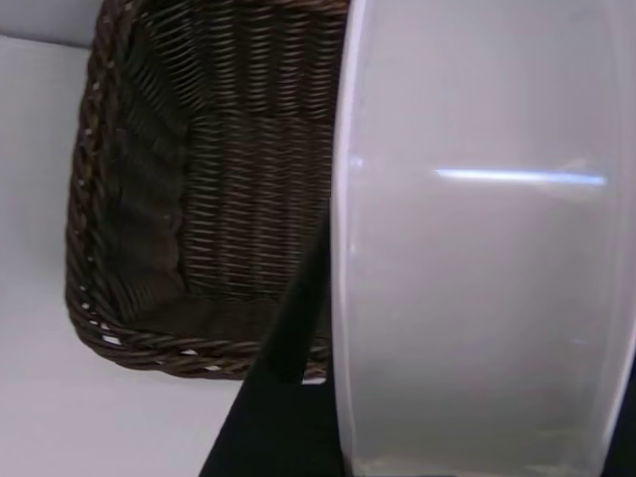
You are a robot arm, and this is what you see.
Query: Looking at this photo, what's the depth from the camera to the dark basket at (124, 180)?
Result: About 280 mm.
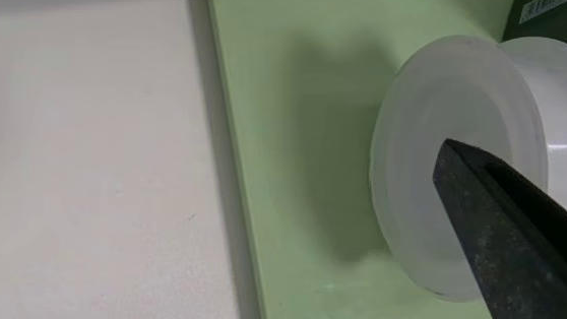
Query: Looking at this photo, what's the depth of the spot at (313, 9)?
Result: About 337 mm.
